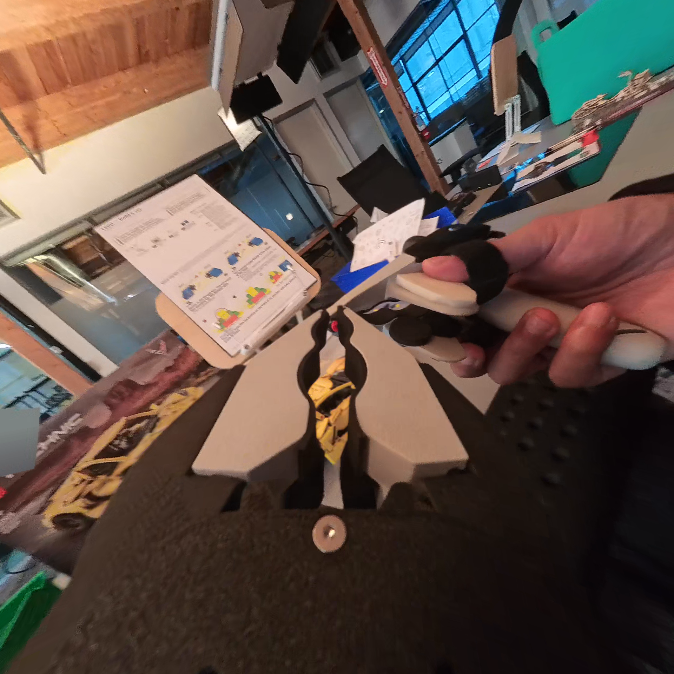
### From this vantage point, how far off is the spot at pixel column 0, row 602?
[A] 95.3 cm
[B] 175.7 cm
B

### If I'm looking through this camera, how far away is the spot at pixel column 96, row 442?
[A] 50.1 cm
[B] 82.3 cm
A

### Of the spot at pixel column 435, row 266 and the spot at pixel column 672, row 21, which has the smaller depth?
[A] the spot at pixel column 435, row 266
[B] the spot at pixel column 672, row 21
A

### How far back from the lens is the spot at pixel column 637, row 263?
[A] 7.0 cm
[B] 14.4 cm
B

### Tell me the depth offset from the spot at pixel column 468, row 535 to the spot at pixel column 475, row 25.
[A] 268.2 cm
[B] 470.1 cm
B

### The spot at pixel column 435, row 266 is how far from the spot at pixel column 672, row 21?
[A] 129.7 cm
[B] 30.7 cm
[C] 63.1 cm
A

